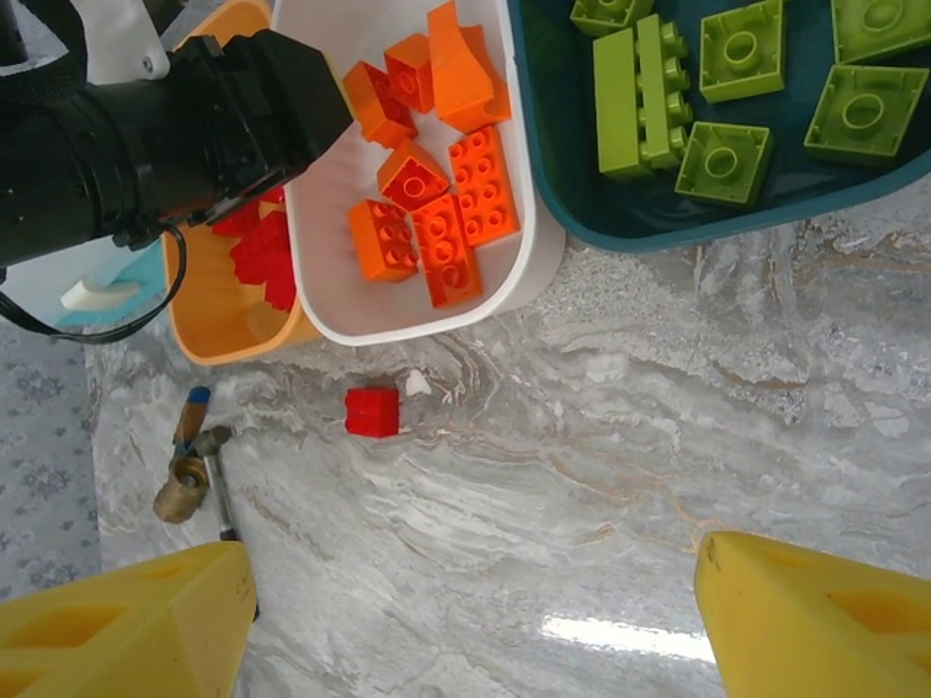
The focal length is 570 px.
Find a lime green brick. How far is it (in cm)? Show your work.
Location: (729, 156)
Edges: (687, 152), (765, 172)
Apparent span = √((765 − 687)² + (172 − 152)²) = 81 px
Actual span ≈ 3.3 cm
Depth = focal length × actual span ÷ apparent span = 570 × 3.3 ÷ 81 = 23.2 cm
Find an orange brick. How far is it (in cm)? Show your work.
Location: (380, 229)
Edges: (373, 202), (393, 281)
Apparent span = √((393 − 373)² + (281 − 202)²) = 81 px
Actual span ≈ 5.0 cm
Depth = focal length × actual span ÷ apparent span = 570 × 5.0 ÷ 81 = 35.2 cm
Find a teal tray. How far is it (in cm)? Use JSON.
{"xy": [642, 217], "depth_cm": 28.5}
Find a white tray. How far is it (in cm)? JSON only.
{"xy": [357, 311], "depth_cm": 36.4}
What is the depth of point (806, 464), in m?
0.25
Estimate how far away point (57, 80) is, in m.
0.21
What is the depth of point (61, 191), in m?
0.20
